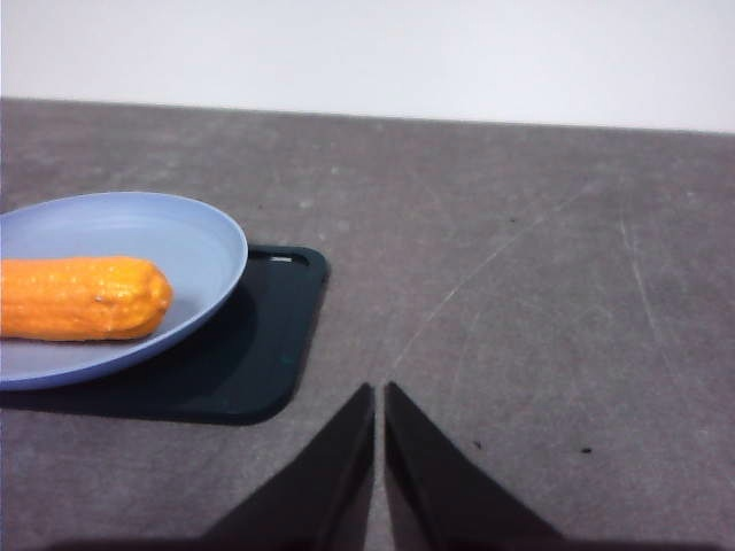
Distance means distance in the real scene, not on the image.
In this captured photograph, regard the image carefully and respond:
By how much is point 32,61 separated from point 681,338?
2.661ft

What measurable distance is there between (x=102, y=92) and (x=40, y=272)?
0.529 meters

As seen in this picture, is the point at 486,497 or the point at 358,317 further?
the point at 358,317

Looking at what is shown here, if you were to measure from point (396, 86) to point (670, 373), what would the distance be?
51.3cm

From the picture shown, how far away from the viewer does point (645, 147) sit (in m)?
0.630

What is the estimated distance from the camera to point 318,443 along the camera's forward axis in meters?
0.090

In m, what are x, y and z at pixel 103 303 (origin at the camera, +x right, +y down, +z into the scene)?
(-0.141, 0.015, 0.270)

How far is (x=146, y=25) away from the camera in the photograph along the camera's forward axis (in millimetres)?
661

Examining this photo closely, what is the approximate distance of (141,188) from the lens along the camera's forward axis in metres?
0.485

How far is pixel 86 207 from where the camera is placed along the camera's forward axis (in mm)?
389

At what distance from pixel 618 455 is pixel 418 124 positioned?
517mm

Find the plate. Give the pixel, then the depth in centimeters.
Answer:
[172, 235], 38.6 centimeters

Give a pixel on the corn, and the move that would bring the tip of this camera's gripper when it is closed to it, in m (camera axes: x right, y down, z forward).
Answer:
[82,300], offset (-0.154, -0.016, 0.148)

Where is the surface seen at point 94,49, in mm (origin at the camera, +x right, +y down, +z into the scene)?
(-368, -293, 679)

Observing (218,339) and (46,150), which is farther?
(46,150)

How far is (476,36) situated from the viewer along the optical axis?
65.0cm

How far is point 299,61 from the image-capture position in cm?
67.5

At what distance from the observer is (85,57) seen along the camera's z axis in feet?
2.248

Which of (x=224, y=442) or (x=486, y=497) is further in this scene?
(x=224, y=442)
